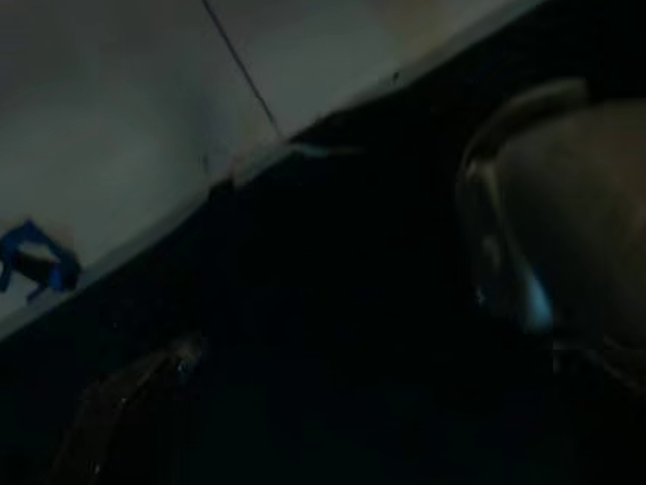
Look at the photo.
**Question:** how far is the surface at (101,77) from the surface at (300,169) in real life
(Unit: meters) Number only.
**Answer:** 0.207

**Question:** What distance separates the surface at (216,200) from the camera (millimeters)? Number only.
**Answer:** 606

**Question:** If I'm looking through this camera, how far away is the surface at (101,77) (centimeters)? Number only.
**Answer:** 60.6

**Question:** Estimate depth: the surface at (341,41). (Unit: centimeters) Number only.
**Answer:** 58.2

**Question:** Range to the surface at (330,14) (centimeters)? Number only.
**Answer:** 58.1

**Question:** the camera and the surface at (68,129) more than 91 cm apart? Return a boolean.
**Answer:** false

